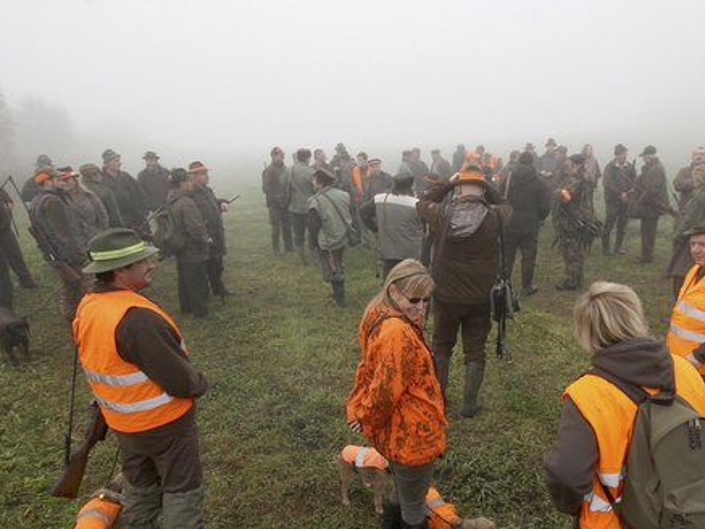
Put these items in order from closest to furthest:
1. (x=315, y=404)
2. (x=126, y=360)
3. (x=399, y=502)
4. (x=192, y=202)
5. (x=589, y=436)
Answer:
(x=589, y=436) → (x=126, y=360) → (x=399, y=502) → (x=315, y=404) → (x=192, y=202)

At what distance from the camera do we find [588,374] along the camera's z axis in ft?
7.66

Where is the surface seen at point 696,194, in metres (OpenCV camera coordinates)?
(4.84, -0.99, 7.60)

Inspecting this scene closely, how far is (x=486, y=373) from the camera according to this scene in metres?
6.44

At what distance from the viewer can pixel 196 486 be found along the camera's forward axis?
3.28m

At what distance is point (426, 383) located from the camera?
127 inches

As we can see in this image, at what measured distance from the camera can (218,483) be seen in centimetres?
459

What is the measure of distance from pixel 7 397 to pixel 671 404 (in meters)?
6.71

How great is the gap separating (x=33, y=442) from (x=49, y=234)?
315 cm

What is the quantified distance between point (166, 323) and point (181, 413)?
1.94ft

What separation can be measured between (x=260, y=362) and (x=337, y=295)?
243 cm

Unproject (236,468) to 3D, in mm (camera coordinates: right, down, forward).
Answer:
(-1083, 1894, 4814)

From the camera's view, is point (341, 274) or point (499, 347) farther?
point (341, 274)

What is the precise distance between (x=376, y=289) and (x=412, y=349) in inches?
265

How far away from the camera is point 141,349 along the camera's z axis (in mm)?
2903

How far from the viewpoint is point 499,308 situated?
16.7ft

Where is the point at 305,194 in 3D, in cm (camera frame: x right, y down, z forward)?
(-106, -158, 1172)

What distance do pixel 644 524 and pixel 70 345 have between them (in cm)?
750

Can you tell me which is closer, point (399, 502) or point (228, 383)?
point (399, 502)

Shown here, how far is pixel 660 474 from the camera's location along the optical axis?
2108 mm

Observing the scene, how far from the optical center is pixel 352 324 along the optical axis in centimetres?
822

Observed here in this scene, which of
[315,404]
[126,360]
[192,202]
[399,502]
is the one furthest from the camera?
[192,202]

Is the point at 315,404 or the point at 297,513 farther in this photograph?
the point at 315,404
